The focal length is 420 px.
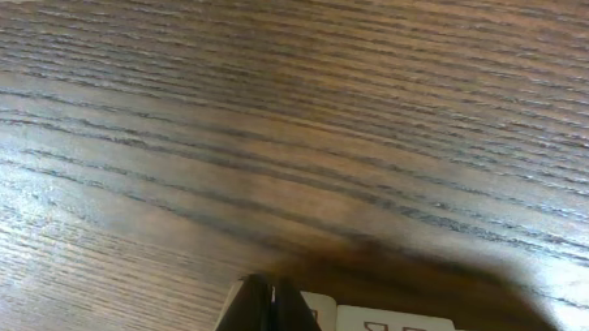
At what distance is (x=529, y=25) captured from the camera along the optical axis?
90 mm

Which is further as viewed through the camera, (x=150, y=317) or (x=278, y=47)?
(x=150, y=317)

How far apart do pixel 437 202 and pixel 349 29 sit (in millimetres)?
47

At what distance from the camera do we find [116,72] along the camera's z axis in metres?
0.105

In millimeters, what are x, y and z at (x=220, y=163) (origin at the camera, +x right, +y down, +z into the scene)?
(-20, -1, 111)

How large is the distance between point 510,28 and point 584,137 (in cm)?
3.0

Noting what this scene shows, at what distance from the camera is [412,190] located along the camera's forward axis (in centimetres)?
10.7

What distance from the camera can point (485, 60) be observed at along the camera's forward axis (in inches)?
3.70

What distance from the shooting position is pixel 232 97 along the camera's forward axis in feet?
0.340

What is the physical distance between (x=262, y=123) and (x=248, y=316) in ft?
0.159

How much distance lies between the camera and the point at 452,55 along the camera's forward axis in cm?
9.4

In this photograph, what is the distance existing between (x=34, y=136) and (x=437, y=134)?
0.356 feet

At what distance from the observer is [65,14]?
0.334 ft

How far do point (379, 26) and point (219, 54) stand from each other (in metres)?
0.038

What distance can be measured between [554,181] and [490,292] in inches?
1.30

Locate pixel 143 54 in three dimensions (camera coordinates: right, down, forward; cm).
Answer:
(-3.8, -2.8, 10.3)

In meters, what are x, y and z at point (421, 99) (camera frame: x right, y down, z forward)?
(0.029, -0.015, 0.098)

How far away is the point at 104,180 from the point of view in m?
0.117

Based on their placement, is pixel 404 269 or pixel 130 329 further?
pixel 130 329

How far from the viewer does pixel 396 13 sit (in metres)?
0.093

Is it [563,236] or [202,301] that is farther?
[202,301]
